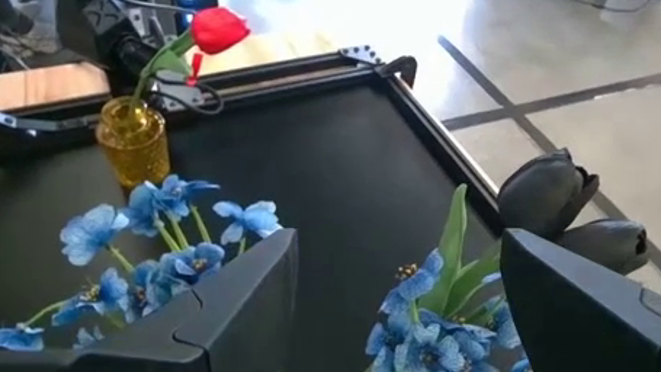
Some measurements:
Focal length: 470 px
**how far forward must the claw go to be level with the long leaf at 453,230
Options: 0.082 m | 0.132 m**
0.132 m

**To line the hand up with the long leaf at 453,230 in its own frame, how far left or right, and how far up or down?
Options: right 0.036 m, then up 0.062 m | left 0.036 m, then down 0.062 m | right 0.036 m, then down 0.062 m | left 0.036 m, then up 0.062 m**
right 0.036 m, then down 0.062 m

